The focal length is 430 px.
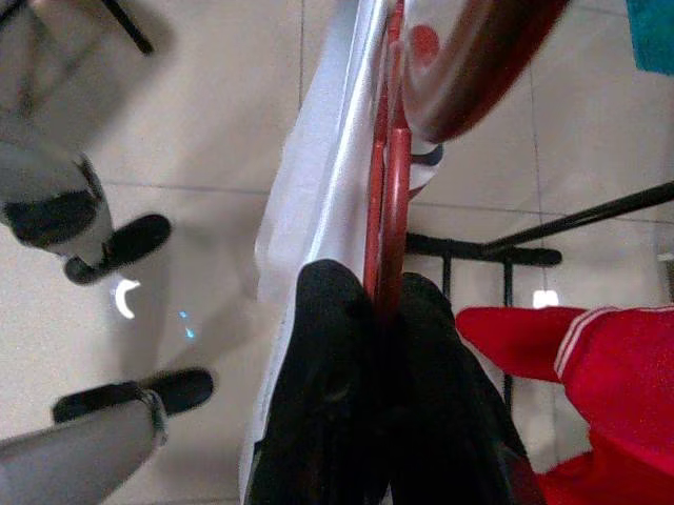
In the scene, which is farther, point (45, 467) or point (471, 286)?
point (471, 286)

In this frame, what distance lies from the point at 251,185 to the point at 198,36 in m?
0.304

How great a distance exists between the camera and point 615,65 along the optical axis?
99.6 cm

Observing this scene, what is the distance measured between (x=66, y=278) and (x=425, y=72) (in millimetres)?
785

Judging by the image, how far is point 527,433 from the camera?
82.8 cm

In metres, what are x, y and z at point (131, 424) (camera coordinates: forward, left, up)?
(0.388, 0.191, -0.162)

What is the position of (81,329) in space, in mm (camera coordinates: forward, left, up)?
(692, 421, -134)

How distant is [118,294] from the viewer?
27.99 inches

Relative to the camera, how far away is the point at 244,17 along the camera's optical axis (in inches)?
32.12

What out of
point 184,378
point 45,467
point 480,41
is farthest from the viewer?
point 184,378

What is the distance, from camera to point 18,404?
66.3 cm

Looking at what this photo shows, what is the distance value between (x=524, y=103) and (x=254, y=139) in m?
0.592

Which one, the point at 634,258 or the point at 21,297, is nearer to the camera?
the point at 21,297

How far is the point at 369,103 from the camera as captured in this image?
0.126 m

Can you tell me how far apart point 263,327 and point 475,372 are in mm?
710

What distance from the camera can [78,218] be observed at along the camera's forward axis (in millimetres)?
437

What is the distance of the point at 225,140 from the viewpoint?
781mm
